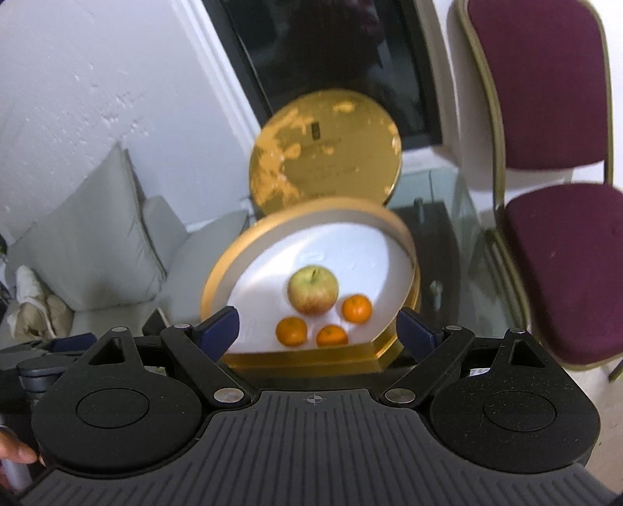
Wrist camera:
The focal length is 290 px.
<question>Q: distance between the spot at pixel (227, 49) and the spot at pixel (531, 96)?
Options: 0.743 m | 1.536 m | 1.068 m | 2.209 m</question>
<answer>0.743 m</answer>
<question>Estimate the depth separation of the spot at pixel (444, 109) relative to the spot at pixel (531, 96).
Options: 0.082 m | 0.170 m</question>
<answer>0.170 m</answer>
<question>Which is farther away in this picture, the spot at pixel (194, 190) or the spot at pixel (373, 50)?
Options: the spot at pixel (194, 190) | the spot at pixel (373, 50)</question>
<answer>the spot at pixel (194, 190)</answer>
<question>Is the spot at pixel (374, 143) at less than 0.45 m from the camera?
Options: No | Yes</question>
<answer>No</answer>
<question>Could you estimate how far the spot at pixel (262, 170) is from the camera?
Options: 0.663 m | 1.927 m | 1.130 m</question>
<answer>0.663 m</answer>
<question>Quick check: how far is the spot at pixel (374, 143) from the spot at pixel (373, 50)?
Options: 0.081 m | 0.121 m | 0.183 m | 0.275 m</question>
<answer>0.275 m</answer>
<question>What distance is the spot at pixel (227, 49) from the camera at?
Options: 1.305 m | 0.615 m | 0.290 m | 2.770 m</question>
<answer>0.615 m</answer>
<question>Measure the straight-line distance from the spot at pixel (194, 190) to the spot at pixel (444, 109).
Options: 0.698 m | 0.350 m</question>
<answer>0.698 m</answer>
